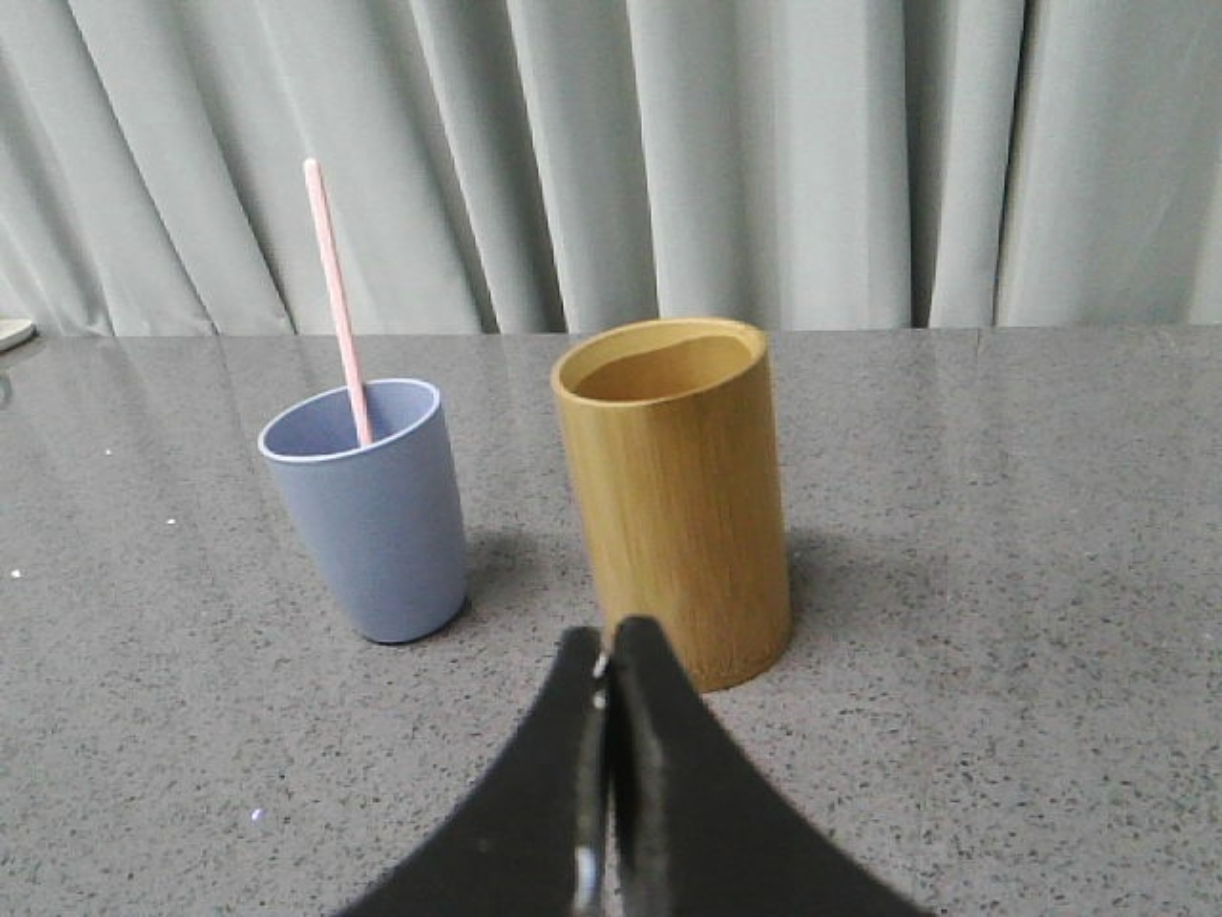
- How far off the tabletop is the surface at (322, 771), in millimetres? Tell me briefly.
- It's 0 millimeters up.
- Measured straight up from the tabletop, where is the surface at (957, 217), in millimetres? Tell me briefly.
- Its height is 76 millimeters.
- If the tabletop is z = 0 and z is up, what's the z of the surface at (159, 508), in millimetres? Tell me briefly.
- It's 0 millimeters up.
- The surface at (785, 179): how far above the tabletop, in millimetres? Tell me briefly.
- It's 106 millimeters up.
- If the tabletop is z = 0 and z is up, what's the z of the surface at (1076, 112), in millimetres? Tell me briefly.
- Its height is 136 millimeters.
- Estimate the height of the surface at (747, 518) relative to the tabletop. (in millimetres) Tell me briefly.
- It's 74 millimeters up.
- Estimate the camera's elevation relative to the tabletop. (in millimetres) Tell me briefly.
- It's 260 millimeters up.
